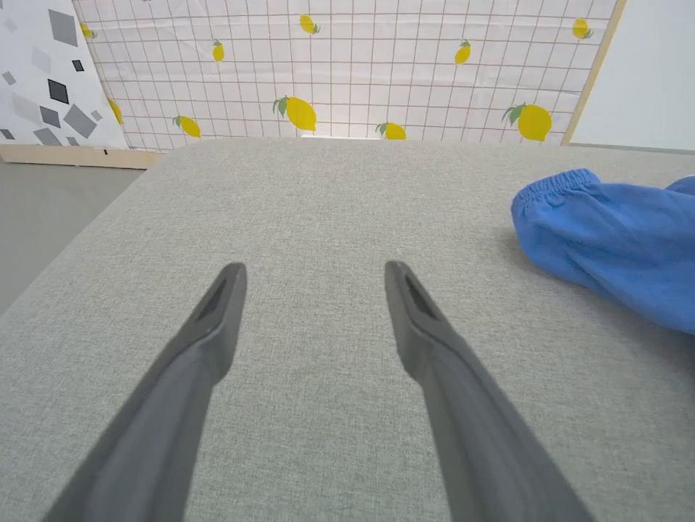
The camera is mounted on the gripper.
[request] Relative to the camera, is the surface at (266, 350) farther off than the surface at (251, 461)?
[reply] Yes.
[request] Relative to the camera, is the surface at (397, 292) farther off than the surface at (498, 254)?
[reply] No.
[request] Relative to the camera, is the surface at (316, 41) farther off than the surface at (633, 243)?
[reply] Yes.
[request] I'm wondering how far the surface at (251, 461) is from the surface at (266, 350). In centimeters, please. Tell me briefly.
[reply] They're about 6.3 cm apart.
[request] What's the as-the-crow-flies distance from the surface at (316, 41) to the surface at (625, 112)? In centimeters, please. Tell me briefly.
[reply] It comes to 88.1 cm.
